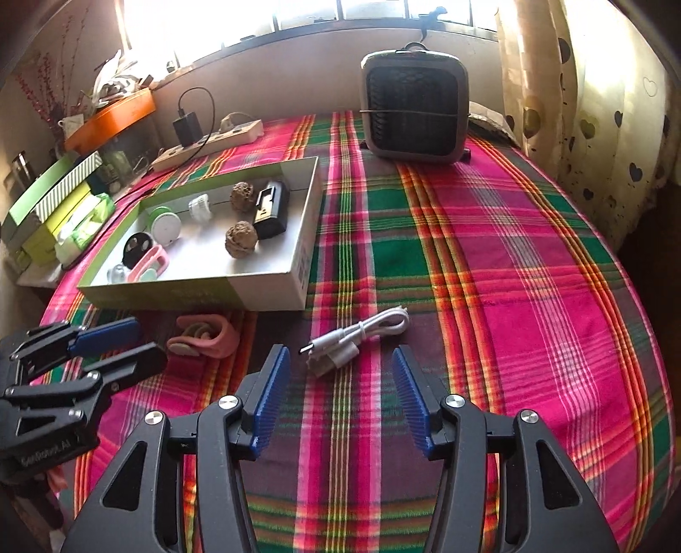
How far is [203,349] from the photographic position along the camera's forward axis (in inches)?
5.29

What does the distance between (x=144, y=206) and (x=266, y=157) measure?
0.183 m

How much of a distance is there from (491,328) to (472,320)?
1.3 centimetres

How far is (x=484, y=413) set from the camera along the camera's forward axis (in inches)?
2.77

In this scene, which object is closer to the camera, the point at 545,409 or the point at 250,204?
the point at 545,409

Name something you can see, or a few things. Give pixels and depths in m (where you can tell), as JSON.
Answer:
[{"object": "plaid-clothed counter", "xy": [510, 264], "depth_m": 0.162}, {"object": "coiled white charging cable", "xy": [358, 336]}, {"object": "shallow green-and-white cardboard box", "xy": [273, 289], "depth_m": 0.144}, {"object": "pink clip", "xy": [204, 343], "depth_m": 0.133}]

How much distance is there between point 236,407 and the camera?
73 millimetres

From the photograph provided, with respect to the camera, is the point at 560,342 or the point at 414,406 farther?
the point at 560,342

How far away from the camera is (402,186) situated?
9.36 inches

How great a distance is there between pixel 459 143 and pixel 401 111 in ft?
0.225

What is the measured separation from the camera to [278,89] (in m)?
0.450

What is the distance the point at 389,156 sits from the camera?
267mm

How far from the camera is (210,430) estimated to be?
0.062 meters

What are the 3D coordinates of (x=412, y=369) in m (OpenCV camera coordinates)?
(0.029, 0.033, 0.096)

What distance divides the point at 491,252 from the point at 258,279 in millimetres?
162

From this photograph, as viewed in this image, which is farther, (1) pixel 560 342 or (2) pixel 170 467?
(1) pixel 560 342

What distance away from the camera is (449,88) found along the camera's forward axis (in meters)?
0.183

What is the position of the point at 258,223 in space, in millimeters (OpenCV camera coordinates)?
(-63, -49, 194)
